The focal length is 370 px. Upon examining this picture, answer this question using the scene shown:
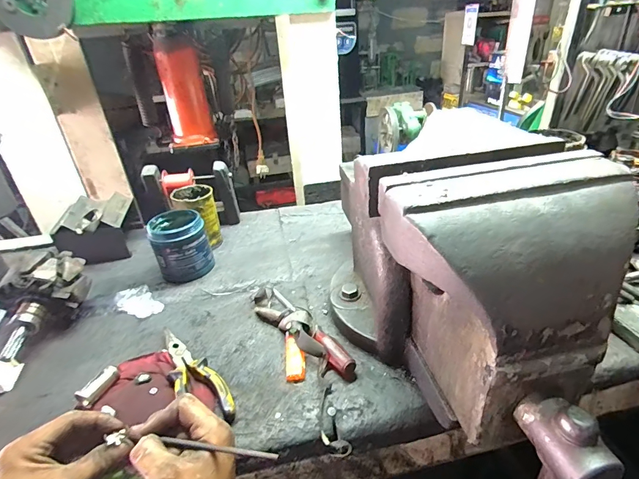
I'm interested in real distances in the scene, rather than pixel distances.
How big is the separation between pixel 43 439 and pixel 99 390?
0.122m

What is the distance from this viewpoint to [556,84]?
0.782 meters

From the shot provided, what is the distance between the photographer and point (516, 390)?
280 mm

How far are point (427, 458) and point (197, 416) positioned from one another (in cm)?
28.3

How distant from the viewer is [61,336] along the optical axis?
0.573 m

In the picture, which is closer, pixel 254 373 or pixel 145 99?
pixel 254 373

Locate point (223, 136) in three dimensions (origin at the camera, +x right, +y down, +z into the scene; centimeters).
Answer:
(-28.6, -30.9, 113.2)

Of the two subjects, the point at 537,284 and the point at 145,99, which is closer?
the point at 537,284

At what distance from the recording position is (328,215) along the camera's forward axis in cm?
87.1

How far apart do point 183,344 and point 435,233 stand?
1.344 feet

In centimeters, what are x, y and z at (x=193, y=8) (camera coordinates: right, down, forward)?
(-25.7, -47.3, 77.6)

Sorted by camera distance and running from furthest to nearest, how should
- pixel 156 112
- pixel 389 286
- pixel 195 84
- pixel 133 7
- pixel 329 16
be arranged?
pixel 156 112 > pixel 195 84 > pixel 329 16 > pixel 133 7 > pixel 389 286

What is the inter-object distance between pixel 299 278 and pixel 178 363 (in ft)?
0.797

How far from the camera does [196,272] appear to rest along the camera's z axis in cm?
66.9

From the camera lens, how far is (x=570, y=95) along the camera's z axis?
797 mm

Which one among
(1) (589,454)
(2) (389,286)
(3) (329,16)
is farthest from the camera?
(3) (329,16)

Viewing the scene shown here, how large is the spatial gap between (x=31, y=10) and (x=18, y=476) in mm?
776

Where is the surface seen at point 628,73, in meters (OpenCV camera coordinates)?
(0.583, -0.312, 0.675)

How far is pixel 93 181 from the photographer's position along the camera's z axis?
1.225 m

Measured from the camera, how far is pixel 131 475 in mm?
384

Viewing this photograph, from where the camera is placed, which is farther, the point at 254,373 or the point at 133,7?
the point at 133,7

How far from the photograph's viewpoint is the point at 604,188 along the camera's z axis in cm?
27.1

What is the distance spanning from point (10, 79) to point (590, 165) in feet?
3.201
